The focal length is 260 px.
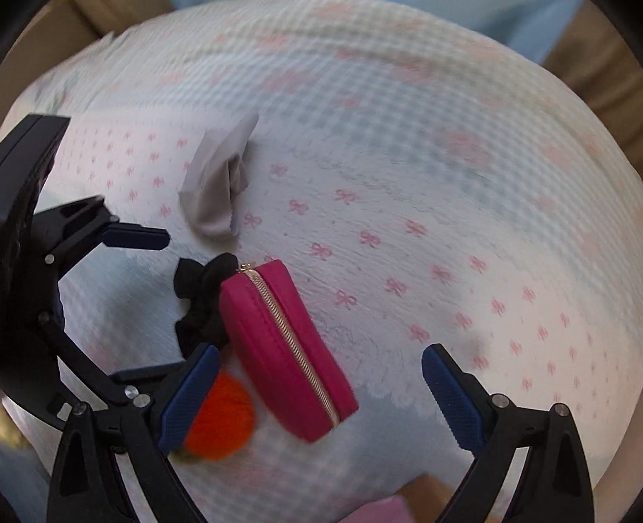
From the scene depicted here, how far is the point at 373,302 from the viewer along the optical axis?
168 millimetres

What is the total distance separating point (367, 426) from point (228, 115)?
29.7cm

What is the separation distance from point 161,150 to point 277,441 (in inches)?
11.37

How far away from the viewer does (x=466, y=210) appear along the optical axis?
0.588 ft

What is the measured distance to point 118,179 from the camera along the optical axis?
0.679 ft

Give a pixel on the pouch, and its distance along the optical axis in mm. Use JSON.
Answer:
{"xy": [285, 348], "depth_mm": 109}

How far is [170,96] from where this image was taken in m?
0.23

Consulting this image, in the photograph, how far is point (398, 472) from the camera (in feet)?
0.45

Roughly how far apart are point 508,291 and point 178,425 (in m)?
0.22

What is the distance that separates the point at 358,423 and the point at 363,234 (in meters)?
0.13

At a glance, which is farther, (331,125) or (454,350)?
(331,125)

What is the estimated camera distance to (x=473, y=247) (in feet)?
0.57

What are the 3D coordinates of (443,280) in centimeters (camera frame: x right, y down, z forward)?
(8.8, 1.3, 16.9)

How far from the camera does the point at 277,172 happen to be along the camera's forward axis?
0.19 meters

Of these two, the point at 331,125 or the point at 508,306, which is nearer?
the point at 508,306

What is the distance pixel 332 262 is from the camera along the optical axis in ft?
0.58

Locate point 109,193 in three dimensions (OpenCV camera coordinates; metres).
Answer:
(-0.237, -0.080, 0.204)

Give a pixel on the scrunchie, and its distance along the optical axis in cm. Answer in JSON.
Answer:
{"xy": [197, 298], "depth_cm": 15.6}

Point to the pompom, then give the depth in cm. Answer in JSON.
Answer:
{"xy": [219, 424], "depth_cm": 13.0}
